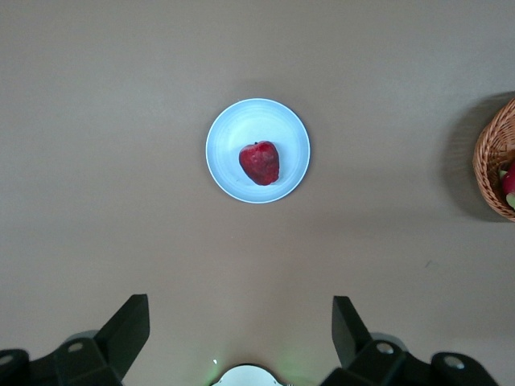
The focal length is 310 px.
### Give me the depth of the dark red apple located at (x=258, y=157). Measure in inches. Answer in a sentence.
Looking through the camera, the dark red apple located at (x=258, y=157) is about 22.0 in away.

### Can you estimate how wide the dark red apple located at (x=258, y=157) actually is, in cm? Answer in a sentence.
The dark red apple located at (x=258, y=157) is roughly 6.7 cm across.

